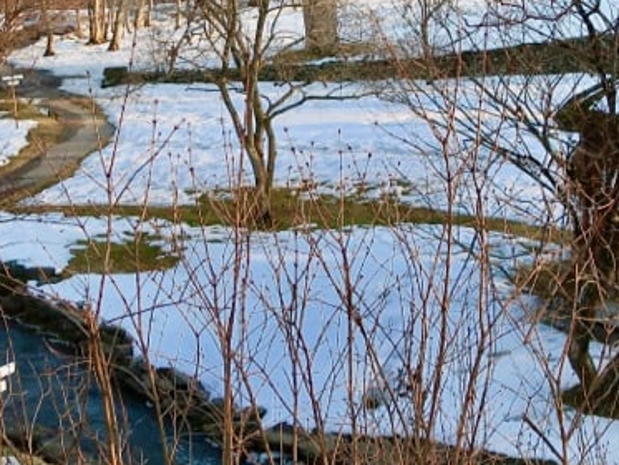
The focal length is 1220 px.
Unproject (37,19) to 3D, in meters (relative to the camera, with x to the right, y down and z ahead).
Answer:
(-6.37, -4.99, 28.01)

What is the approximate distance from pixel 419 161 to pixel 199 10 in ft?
12.7

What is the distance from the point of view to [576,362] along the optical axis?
8.72 meters

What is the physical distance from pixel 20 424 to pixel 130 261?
5599 mm

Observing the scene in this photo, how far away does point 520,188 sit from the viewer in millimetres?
15739

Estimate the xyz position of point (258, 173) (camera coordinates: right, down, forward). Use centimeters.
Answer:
(-57, -65, 1329)

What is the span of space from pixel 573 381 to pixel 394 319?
68.7 inches

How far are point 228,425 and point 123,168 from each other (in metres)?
15.8

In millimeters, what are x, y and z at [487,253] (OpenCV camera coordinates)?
(427, 48, 2972)

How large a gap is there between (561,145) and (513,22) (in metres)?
3.09

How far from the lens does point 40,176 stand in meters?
18.7

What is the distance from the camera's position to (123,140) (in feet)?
69.4

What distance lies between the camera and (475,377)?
2.70 meters

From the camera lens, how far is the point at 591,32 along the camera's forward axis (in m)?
8.75

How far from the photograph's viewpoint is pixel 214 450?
10.2 m

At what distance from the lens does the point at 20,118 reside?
23.0 m

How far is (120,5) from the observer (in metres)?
33.9

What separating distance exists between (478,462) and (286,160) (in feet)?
53.6
